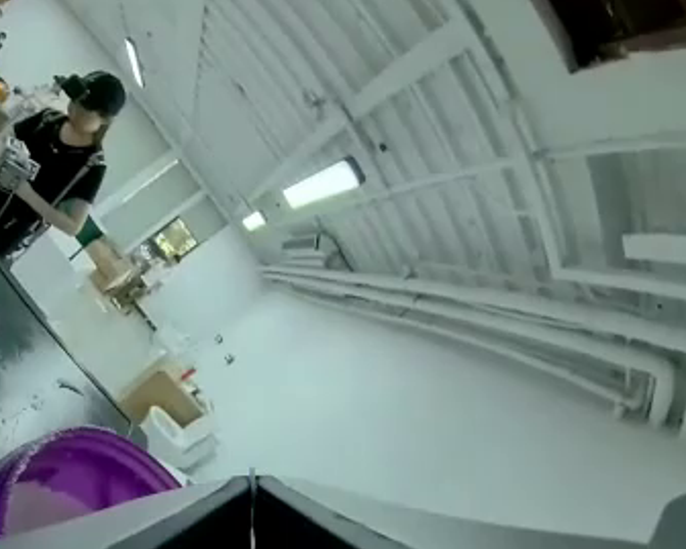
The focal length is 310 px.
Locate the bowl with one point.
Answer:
(54, 482)

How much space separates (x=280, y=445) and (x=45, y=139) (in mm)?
2321

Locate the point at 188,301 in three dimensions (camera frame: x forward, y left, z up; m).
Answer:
(4.469, 2.424, -0.381)

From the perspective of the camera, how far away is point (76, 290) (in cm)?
292.0

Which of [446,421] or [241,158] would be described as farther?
[241,158]

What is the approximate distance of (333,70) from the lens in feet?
6.384

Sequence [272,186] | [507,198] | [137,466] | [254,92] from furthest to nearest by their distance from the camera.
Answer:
1. [272,186]
2. [254,92]
3. [507,198]
4. [137,466]

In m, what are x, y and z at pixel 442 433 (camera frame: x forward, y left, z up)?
(1.628, -0.593, -0.856)

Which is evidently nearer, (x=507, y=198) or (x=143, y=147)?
(x=507, y=198)

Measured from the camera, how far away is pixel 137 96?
3.903m

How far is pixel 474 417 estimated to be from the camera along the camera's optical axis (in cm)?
163.4

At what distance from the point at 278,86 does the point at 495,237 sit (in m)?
2.060

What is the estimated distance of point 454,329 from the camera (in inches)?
82.75

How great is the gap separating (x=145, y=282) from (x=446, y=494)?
4.691 meters

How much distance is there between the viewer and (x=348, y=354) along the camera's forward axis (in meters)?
2.739

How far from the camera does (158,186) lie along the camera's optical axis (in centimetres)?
419.1

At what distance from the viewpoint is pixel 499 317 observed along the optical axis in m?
1.714

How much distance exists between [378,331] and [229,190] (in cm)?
324.8
